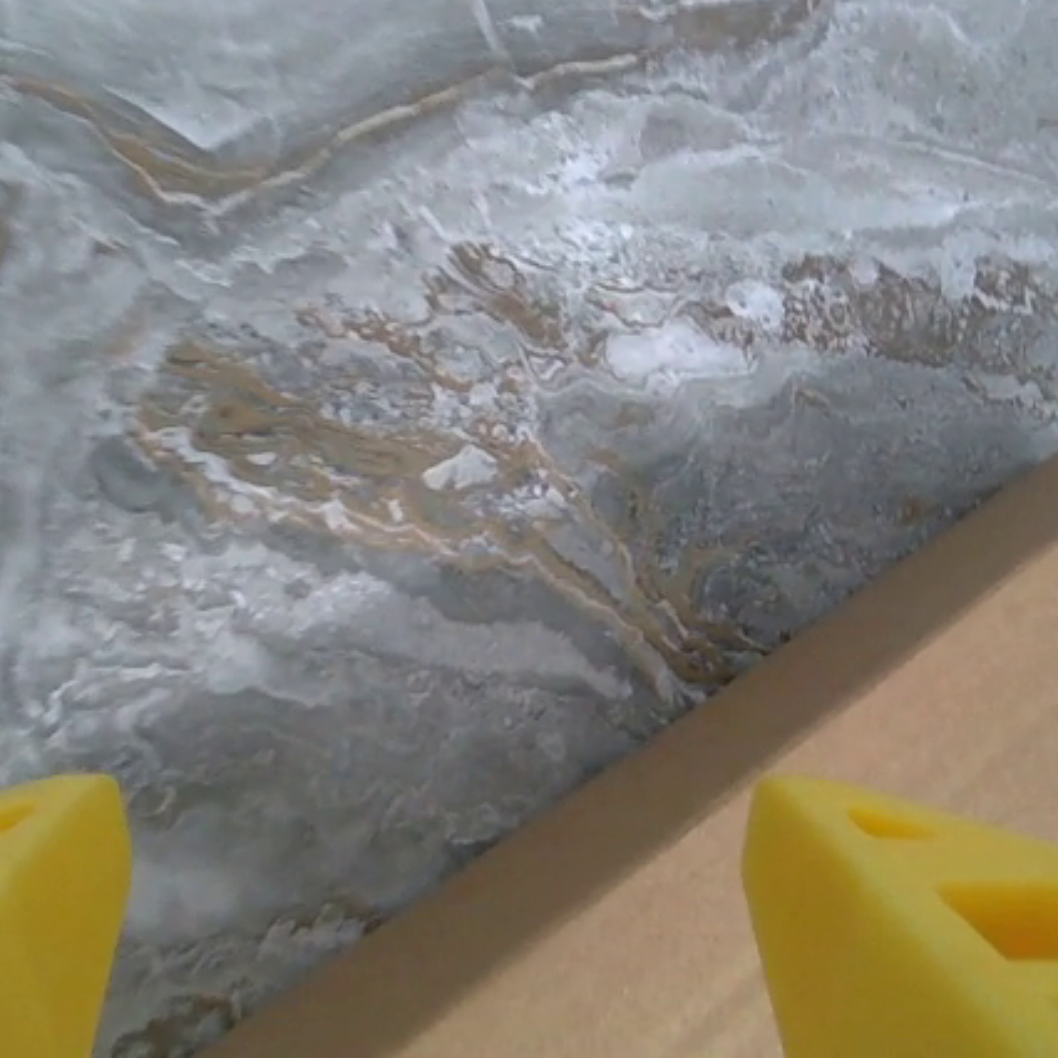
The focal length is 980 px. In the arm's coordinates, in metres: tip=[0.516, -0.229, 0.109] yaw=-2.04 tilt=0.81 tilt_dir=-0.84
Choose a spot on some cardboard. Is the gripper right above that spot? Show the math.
Cardboard: pixel (1014, 679)
Going straight down, the gripper lands at: (258, 795)
Offset right in the picture ~ 0.122 m
Offset up in the picture ~ 0.019 m
Picture right, in the arm's axes = (cos(yaw), sin(yaw)) = (cos(-2.04), sin(-2.04)) = (-0.452, -0.892)
Picture up, in the arm's axes = (-sin(yaw), cos(yaw)) = (0.892, -0.452)
Move = offset right * picture right + offset up * picture up = 0.122 * (-0.452, -0.892) + 0.019 * (0.892, -0.452) = (-0.038, -0.117) m
Goal = tip + move = (0.516, -0.229) + (-0.038, -0.117) = (0.478, -0.346) m
Length of the move = sqrt((-0.038)**2 + (-0.117)**2) = 0.123 m
Lined up (within 0.02 m)? 0.123 >= 0.02, so no
